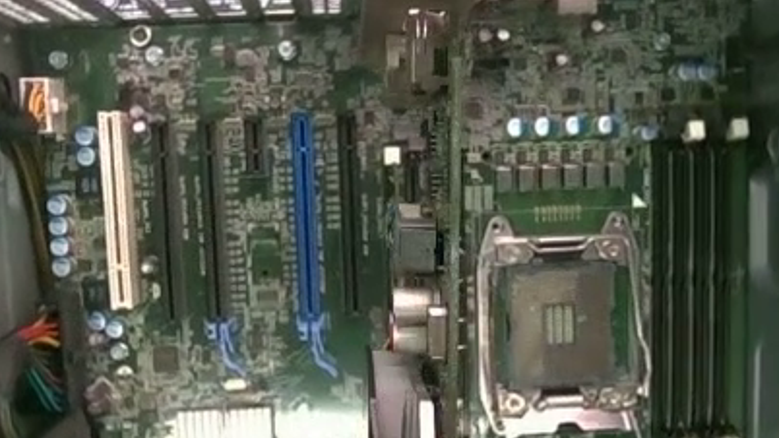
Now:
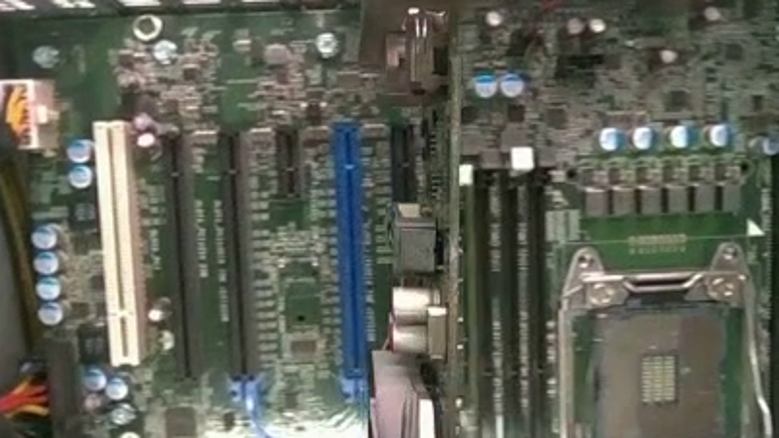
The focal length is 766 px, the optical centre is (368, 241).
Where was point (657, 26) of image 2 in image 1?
[555, 35]
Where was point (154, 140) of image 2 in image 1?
[145, 127]
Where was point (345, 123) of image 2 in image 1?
[300, 113]
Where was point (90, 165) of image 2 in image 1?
[93, 147]
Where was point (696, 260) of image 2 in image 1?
[590, 227]
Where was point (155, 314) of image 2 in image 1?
[146, 269]
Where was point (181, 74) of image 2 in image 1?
[167, 74]
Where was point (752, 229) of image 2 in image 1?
[636, 201]
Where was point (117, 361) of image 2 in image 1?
[115, 305]
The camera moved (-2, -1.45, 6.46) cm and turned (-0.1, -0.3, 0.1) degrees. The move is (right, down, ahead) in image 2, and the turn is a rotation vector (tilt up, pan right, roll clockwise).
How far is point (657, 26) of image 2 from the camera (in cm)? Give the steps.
Same point in image 1: (555, 35)
Lens distortion: small
With the camera's turn undone = (555, 35) rotated by (0.1, 0.3, -0.1) degrees = (559, 33)
Disparity in x = 559 - 657 = -98 px
Pixels from centre = 559 - 368 = 191 px
Depth = (focal length · move right - pixels from centre · move ahead) / disparity = (766 · (-2) - 191 · 6.46) / (-98) = (-1532 - 1233.86) / (-98) = -2765.86 / (-98) = 28.2 cm
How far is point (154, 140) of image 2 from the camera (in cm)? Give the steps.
Same point in image 1: (145, 127)
Lens distortion: small
With the camera's turn undone = (145, 127) rotated by (0.1, 0.3, -0.1) degrees = (149, 126)
Disparity in y = 126 - 140 = -14 px
Pixels from centre = 126 - 241 = -115 px
Depth = (focal length · move down - pixels from centre · move ahead) / disparity = (766 · (-1.45) - (-115) · 6.46) / (-14) = (-1110.7 - (-742.9)) / (-14) = -367.8 / (-14) = 26.3 cm
